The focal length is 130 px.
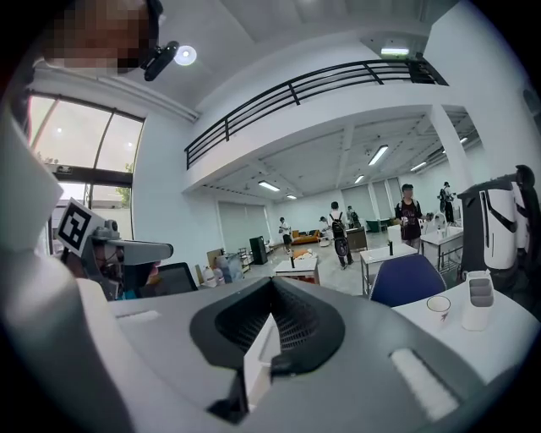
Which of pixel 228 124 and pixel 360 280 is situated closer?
pixel 360 280

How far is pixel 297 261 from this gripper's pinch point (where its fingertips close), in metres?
2.001

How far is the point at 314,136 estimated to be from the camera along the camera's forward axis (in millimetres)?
2034

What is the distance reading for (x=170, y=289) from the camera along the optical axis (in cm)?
70.3

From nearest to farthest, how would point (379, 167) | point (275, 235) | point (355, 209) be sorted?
point (379, 167)
point (355, 209)
point (275, 235)

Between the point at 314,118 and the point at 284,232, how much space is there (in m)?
4.386

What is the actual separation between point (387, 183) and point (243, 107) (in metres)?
5.985

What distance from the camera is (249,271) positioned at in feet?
12.790

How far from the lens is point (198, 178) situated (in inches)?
95.83

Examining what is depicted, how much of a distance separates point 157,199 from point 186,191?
0.729m

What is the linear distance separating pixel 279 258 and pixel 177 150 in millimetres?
4846

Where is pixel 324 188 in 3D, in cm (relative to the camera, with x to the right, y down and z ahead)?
(210.4, -110.0, 497.6)

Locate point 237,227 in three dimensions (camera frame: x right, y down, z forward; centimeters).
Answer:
(-125.2, 46.7, 444.1)

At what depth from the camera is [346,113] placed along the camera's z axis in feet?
4.152

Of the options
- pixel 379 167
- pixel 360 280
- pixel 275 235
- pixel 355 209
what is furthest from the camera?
pixel 275 235

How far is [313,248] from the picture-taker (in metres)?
5.121

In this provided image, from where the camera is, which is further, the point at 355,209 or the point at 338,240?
the point at 355,209

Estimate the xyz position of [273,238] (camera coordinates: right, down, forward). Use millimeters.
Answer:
(21, 1097, 5946)

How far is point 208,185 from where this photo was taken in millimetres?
3381

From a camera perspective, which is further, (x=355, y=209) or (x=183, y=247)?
(x=355, y=209)

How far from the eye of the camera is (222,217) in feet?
12.846

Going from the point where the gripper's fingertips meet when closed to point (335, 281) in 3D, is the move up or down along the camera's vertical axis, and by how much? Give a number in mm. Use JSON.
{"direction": "down", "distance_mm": 1289}

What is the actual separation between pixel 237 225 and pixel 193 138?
3.107 meters

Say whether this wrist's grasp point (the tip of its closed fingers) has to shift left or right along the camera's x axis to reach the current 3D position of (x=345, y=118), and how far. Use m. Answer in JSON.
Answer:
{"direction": "right", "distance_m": 0.975}

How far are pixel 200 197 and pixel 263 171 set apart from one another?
1915 millimetres

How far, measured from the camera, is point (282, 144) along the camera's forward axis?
1836mm

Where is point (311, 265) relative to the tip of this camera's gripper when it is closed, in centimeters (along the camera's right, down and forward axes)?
(55.1, 65.9, 158.8)
